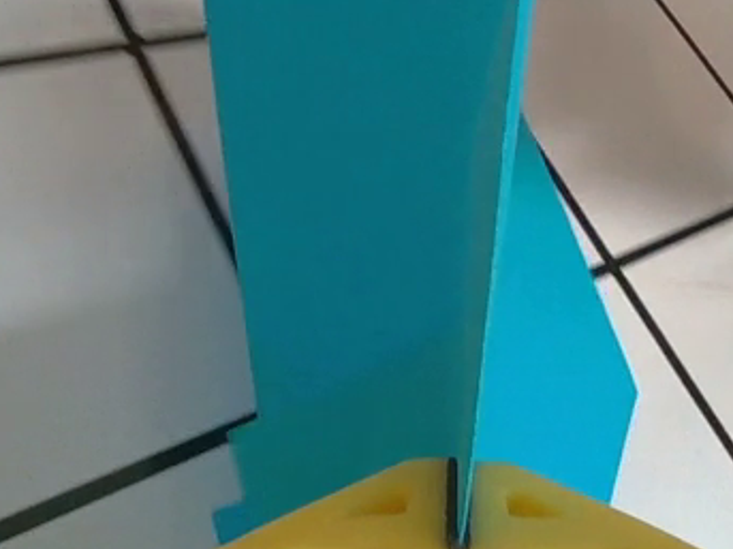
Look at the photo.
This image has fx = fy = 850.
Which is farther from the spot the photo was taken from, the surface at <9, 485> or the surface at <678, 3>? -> the surface at <678, 3>
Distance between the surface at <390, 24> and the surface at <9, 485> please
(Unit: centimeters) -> around 10.6 cm
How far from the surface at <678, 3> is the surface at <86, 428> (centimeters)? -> around 26.3 cm
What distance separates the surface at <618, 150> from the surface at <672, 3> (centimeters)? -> around 9.2 cm
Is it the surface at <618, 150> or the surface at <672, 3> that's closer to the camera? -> the surface at <618, 150>
